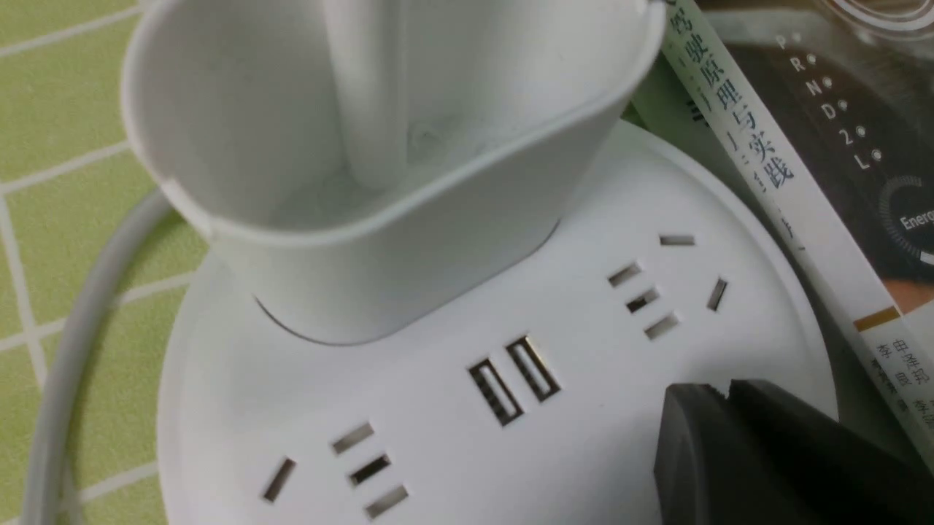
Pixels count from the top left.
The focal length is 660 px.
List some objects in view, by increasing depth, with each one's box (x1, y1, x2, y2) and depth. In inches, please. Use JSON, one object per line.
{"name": "white round power strip", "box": [158, 123, 836, 525], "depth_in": 5.0}
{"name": "book", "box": [662, 0, 934, 471], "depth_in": 5.6}
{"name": "book", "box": [624, 58, 923, 465], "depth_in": 6.8}

